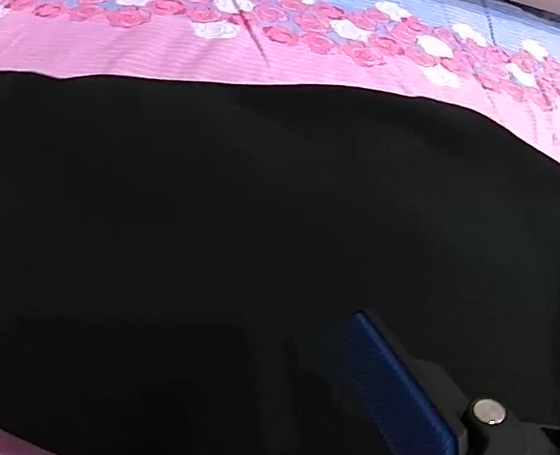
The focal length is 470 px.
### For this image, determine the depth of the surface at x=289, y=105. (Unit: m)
0.253 m.

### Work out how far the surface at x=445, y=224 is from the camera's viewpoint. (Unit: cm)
22.4 cm.

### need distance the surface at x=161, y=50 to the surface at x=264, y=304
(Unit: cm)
22.0 cm.

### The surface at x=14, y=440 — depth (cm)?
13.9 cm.

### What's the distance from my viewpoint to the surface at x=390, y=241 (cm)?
21.0 cm.

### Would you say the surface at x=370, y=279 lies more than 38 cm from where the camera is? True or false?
False.

